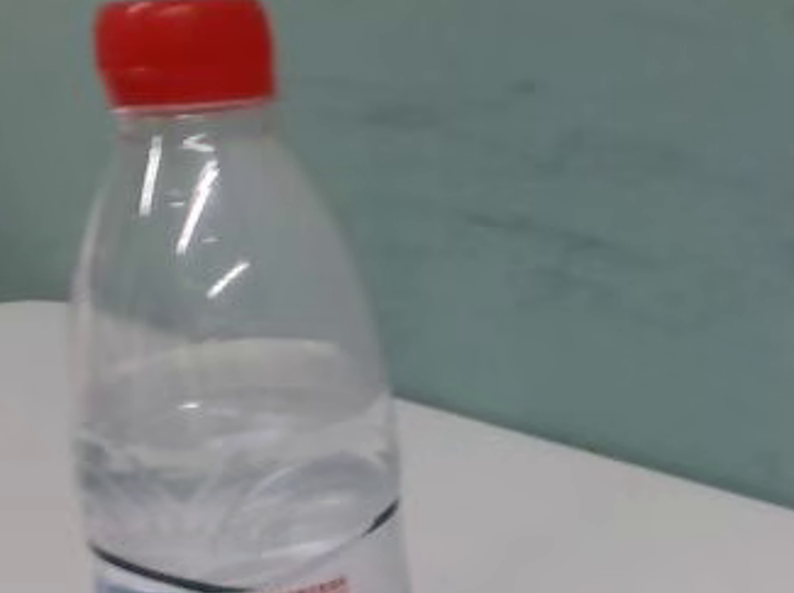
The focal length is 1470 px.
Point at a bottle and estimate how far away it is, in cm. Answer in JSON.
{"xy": [238, 445], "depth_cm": 27.3}
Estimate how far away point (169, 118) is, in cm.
27.2
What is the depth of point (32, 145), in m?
0.968
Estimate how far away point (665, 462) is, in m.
0.644
